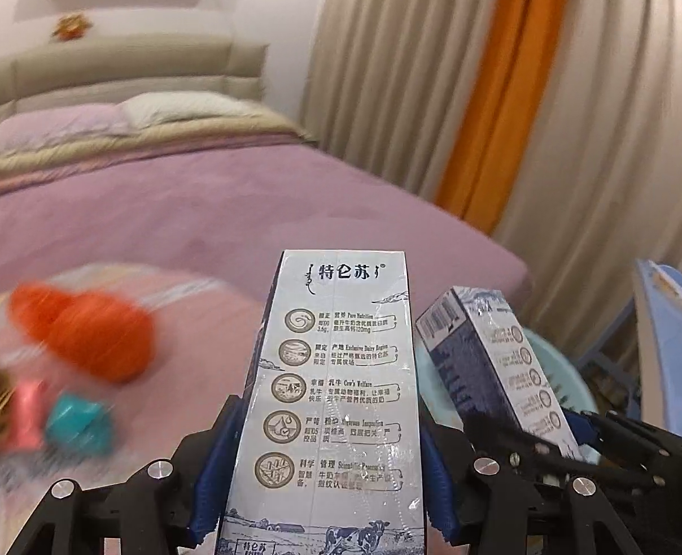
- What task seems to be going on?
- A gripper seems to be picking up or moving a carton.
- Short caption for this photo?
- Gripper holding a milk carton
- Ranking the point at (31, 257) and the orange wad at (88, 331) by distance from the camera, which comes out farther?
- the point at (31, 257)
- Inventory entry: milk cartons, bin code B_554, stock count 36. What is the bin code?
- B_554
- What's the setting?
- A bedroom
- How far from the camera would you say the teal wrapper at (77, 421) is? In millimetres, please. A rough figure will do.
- ~165 mm
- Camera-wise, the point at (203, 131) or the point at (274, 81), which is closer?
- the point at (203, 131)
